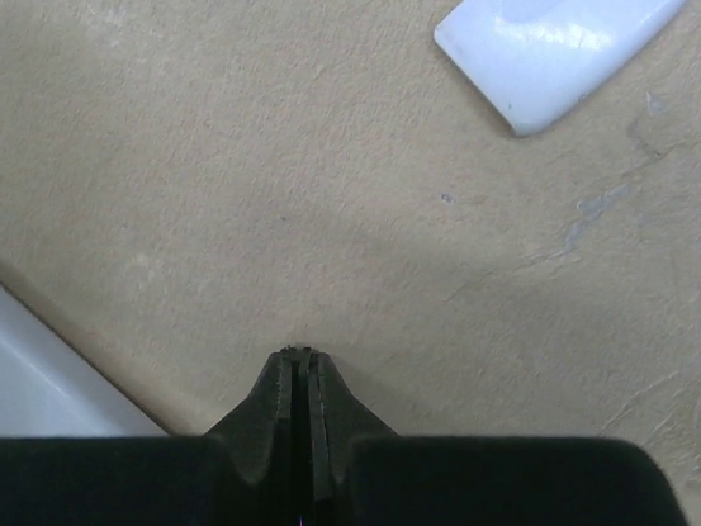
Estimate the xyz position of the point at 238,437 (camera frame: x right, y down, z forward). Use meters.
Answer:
(-0.017, 0.026, 0.082)

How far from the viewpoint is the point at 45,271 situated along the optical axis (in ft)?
0.486

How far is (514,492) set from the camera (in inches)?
1.30

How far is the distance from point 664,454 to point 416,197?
0.102 meters

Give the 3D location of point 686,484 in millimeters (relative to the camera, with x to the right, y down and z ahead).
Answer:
(95, 63, 163)

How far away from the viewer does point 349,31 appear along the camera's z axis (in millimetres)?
132

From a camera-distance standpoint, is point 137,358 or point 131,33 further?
point 137,358

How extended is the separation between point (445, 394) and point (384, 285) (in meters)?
0.036

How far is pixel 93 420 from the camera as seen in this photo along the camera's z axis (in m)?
0.140

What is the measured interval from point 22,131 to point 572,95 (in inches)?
5.43

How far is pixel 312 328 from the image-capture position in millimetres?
152

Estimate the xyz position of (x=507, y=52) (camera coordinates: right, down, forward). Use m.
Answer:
(0.036, -0.048, 0.128)

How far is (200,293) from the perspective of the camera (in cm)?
14.9

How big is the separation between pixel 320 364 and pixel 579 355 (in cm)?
7.4

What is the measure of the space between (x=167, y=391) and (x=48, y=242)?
0.176 feet

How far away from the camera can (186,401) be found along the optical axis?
15.8 cm

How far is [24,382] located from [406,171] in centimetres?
11.4

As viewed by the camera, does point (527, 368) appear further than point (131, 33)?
Yes

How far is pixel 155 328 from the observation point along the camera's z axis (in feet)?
0.500

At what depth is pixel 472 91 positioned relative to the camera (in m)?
0.136
